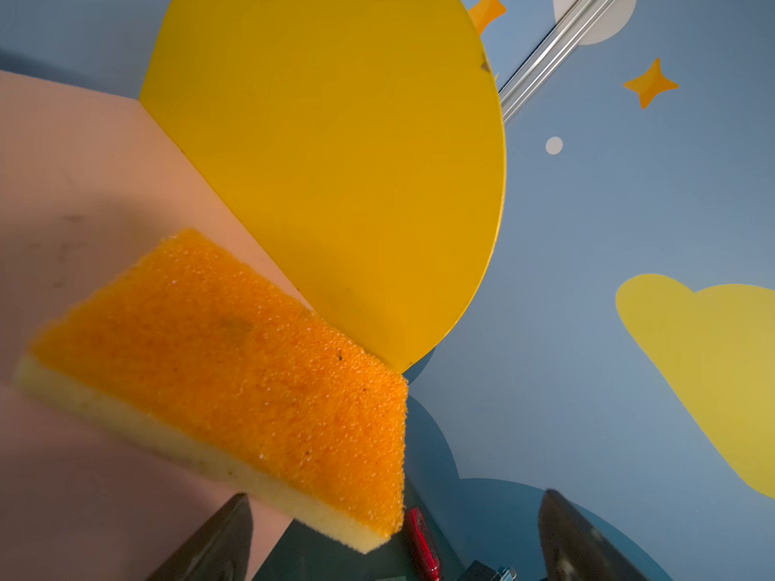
From the fingertips, the distance to the orange-topped sponge at (191,357) comes to 7.4 centimeters.
